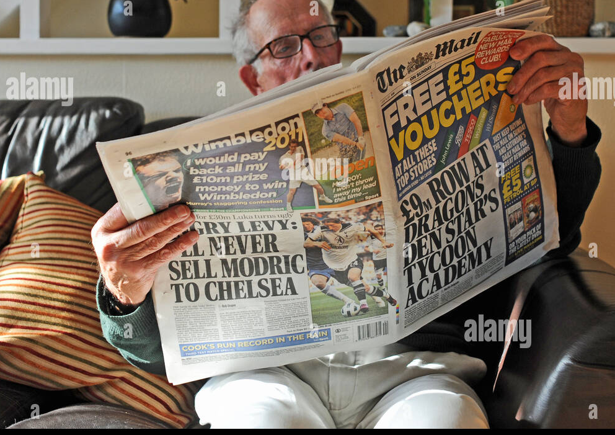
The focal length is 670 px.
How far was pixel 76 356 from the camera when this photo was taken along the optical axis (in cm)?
105

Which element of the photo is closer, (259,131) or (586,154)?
(259,131)

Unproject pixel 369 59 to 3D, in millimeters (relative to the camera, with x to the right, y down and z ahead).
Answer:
(74, -187, 790)

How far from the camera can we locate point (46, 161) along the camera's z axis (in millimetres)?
1407

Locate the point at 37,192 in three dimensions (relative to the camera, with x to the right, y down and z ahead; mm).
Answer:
(-500, -46, 1243)

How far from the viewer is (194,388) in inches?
42.9

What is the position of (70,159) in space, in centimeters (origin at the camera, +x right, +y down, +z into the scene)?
(-50, -12, 140)

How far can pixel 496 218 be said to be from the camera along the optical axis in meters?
0.93

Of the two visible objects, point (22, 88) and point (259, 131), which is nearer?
point (259, 131)

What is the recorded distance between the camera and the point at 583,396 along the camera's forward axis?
77cm

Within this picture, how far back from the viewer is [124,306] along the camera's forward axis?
0.90 metres

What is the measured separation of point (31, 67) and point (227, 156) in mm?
1209

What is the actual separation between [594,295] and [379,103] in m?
0.38

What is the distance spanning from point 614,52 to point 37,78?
1.42 metres

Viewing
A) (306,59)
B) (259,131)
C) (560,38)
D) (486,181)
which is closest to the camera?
(259,131)

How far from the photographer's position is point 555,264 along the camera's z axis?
1063 mm

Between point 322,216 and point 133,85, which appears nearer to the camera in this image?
point 322,216

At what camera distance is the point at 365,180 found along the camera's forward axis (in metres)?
0.81

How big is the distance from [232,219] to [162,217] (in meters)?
0.09

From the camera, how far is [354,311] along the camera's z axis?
0.87 m

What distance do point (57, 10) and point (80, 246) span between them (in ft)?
4.02

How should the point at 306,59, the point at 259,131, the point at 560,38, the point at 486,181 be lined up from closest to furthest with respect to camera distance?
the point at 259,131, the point at 486,181, the point at 306,59, the point at 560,38

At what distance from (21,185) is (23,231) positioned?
129mm
